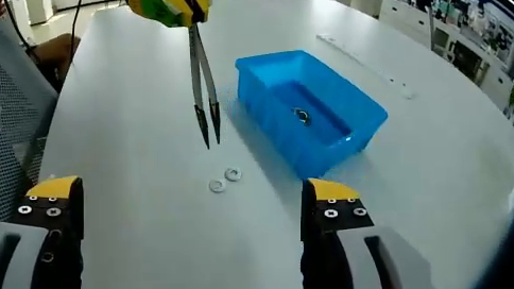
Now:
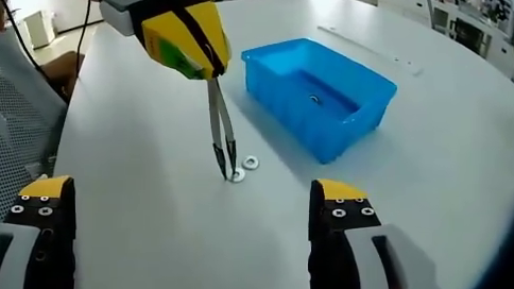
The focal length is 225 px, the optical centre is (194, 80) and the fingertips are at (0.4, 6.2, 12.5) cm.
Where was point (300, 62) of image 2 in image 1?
[293, 74]
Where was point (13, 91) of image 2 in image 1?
[4, 78]
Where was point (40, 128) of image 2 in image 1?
[30, 114]
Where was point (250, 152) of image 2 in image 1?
[234, 163]
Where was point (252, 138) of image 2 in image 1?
[237, 149]
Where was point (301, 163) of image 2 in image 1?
[283, 180]
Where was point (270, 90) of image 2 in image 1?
[260, 103]
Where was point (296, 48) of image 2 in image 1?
[292, 60]
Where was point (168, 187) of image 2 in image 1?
[152, 189]
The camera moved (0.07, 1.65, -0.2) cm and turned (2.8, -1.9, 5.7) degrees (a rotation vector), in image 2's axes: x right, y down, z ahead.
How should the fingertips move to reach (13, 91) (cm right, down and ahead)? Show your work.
In image 1: (4, 78)
Lens distortion: too large to triangulate
Depth ≈ 22.6 cm
Right of the camera ≈ -24.0 cm
Down from the camera ≈ 1.5 cm
Offset = (right, down, depth) - fingertips = (-24.0, 1.5, 22.6) - (0.4, 6.2, 12.5) = (-24.4, -4.7, 10.1) cm
Between the fingers? no
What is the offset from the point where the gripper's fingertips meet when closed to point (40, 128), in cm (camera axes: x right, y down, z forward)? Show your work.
In image 1: (30, 114)
Lens distortion: too large to triangulate
Depth ≈ 24.6 cm
Right of the camera ≈ -20.7 cm
Down from the camera ≈ 6.4 cm
Offset = (right, down, depth) - fingertips = (-20.7, 6.4, 24.6) - (0.4, 6.2, 12.5) = (-21.1, 0.2, 12.1) cm
Between the fingers? no
